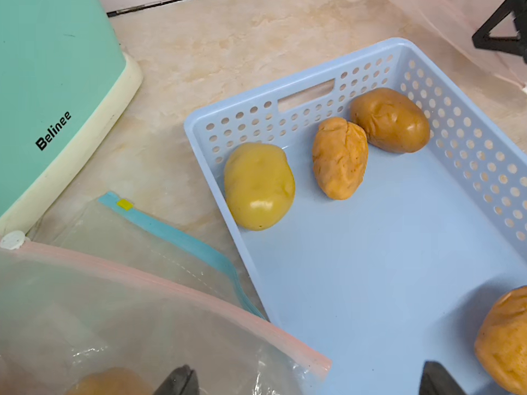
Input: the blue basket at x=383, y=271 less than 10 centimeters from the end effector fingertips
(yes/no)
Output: no
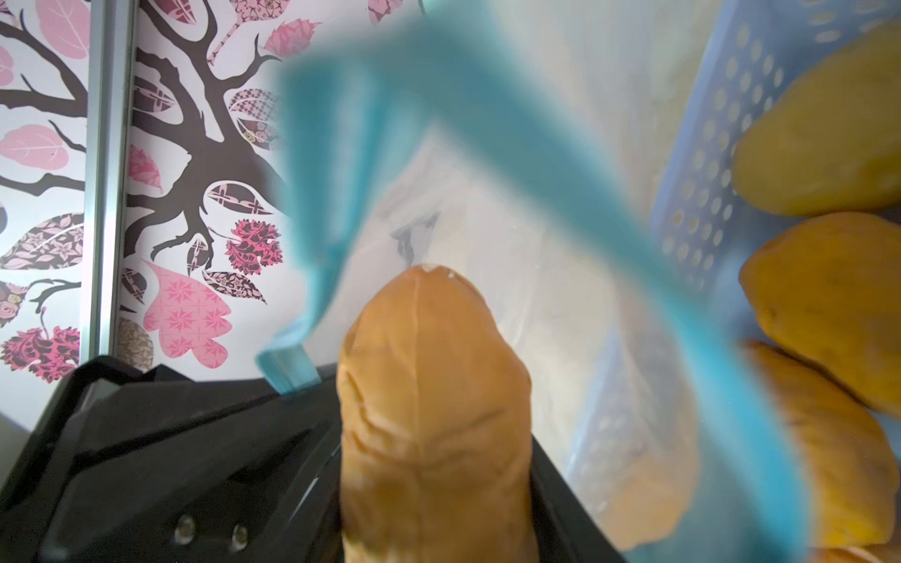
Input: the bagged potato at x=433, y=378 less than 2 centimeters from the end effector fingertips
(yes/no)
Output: no
